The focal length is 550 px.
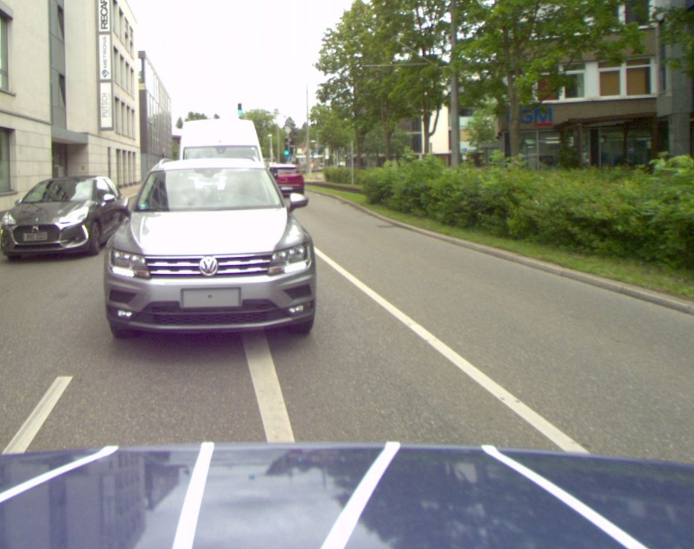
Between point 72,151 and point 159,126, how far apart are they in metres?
38.6

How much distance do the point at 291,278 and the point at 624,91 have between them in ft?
97.7

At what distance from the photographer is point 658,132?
29787 millimetres

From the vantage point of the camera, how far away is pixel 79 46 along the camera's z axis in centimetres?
2390

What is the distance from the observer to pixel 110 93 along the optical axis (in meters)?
27.1

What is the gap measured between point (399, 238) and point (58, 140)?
50.5ft

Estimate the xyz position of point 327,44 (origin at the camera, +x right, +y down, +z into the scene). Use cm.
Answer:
(-145, -1785, 4166)

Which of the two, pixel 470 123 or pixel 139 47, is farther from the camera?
pixel 470 123

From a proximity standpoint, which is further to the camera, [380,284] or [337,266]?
[337,266]

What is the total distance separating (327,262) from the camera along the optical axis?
9752mm

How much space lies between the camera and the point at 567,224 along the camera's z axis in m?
9.37

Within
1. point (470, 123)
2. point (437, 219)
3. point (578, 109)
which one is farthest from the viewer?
point (470, 123)

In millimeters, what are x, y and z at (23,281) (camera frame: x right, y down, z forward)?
(-4954, 209, 7711)

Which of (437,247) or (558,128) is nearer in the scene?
(437,247)

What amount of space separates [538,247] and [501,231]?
1.03m

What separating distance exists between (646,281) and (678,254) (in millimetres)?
610

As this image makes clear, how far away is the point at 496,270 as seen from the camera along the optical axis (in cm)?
980

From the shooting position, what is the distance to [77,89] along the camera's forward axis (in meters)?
24.3

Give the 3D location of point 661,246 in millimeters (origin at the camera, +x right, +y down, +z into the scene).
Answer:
(3841, -468, 8293)

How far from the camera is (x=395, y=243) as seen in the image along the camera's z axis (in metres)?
12.5

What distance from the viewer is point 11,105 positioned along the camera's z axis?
14.2 metres

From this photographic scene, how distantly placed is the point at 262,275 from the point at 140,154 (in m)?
44.1

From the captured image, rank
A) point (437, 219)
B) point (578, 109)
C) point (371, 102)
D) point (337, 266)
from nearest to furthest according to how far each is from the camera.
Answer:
point (337, 266) < point (437, 219) < point (578, 109) < point (371, 102)
